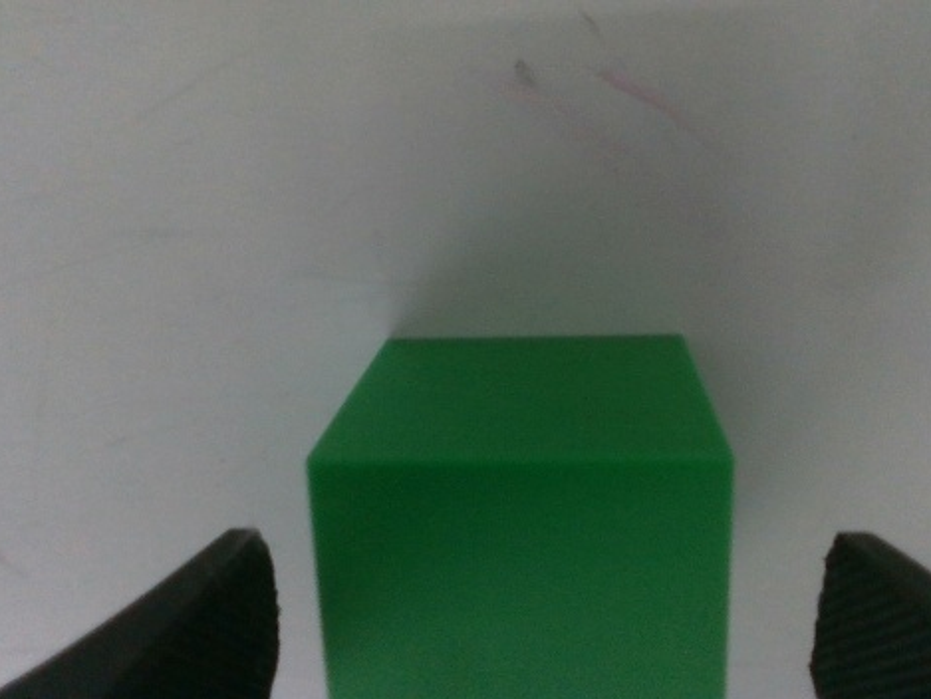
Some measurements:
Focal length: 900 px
[request] How far off are the gripper fingertips from the green cube? Answer in millimeters.
[reply] about 11 mm
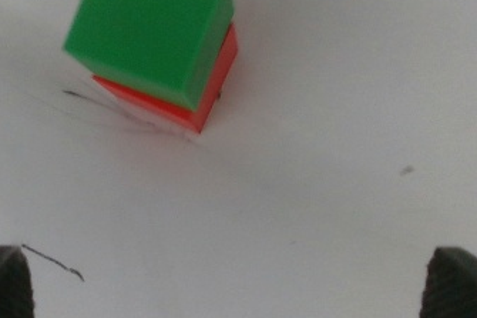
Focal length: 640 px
[request] How far off are the gripper fingertips from the small dark scratch near <53, 261>? Answer in millimeters.
[reply] about 250 mm
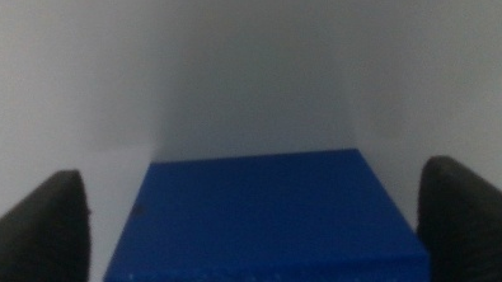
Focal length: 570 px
[request] How far off are the gripper fingertips from the blue cube near <264, 221>? Answer in millimeters.
[reply] about 5 mm
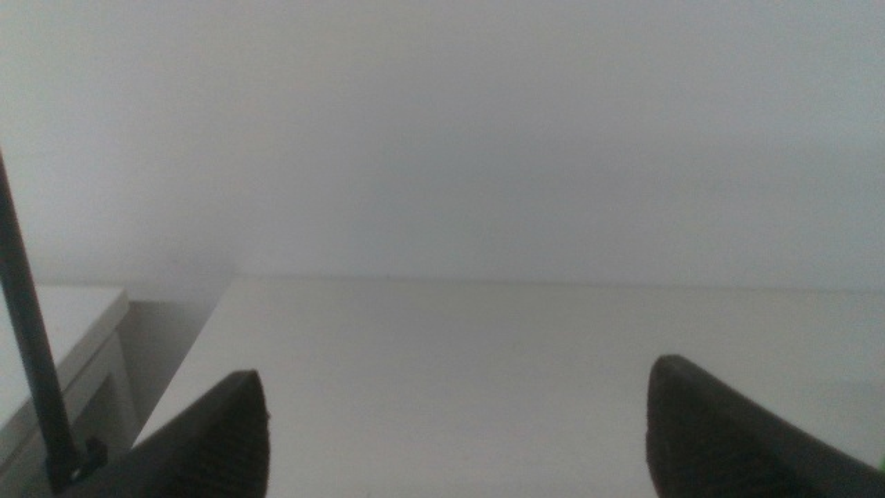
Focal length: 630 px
[request] How far off are the gripper fingertips from the thin dark post near <35, 358>? Answer in millimeters.
[reply] about 420 mm
